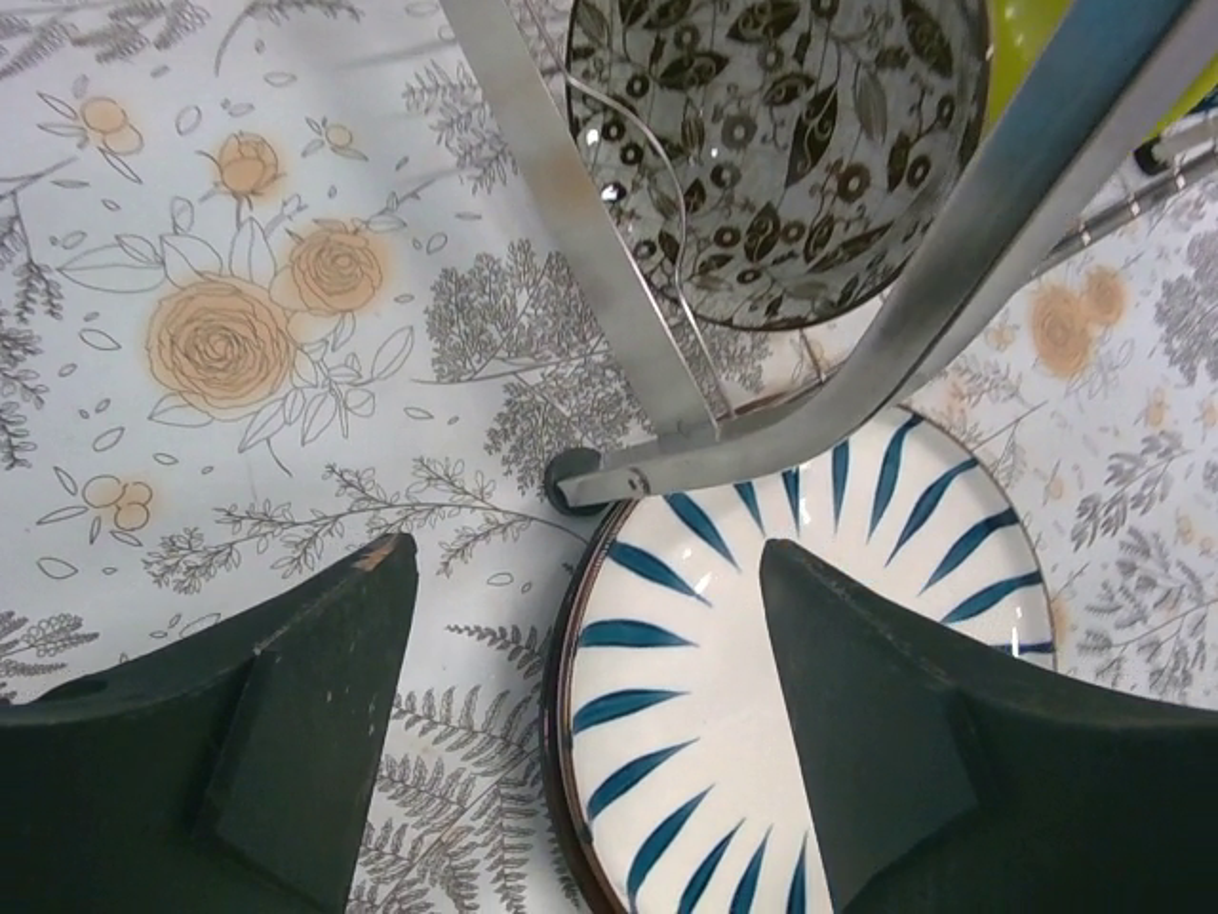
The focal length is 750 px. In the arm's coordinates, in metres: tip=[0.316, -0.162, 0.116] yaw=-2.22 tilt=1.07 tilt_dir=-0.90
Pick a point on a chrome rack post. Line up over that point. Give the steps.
Chrome rack post: pixel (1123, 58)
Spot straight below the gripper: (466, 559)
Gap right in the picture ≈ 0.010 m
Gap up in the picture ≈ 0.044 m
Picture right, in the arm's axes = (cos(yaw), sin(yaw)) = (cos(-2.22), sin(-2.22)) = (-0.605, -0.797)
Picture up, in the arm's axes = (-sin(yaw), cos(yaw)) = (0.797, -0.605)
Move = gap right * picture right + gap up * picture up = 0.010 * (-0.605, -0.797) + 0.044 * (0.797, -0.605) = (0.029, -0.035) m
New position = tip + move = (0.316, -0.162) + (0.029, -0.035) = (0.345, -0.197) m
Length of the move = sqrt(0.029^2 + (-0.035)^2) = 0.045 m
Lined up to begin with (within 0.02 m)? 0.045 >= 0.02, so no
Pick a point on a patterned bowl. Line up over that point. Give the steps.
Patterned bowl: pixel (813, 122)
Spot straight below the gripper: (466, 559)
Gap right in the picture ≈ 0.082 m
Gap up in the picture ≈ 0.129 m
Picture right, in the arm's axes = (cos(yaw), sin(yaw)) = (cos(-2.22), sin(-2.22)) = (-0.605, -0.797)
Picture up, in the arm's axes = (-sin(yaw), cos(yaw)) = (0.797, -0.605)
Move = gap right * picture right + gap up * picture up = 0.082 * (-0.605, -0.797) + 0.129 * (0.797, -0.605) = (0.053, -0.143) m
New position = tip + move = (0.316, -0.162) + (0.053, -0.143) = (0.369, -0.305) m
Length of the move = sqrt(0.053^2 + (-0.143)^2) = 0.153 m
Lined up to begin with (within 0.02 m)? 0.153 >= 0.02, so no
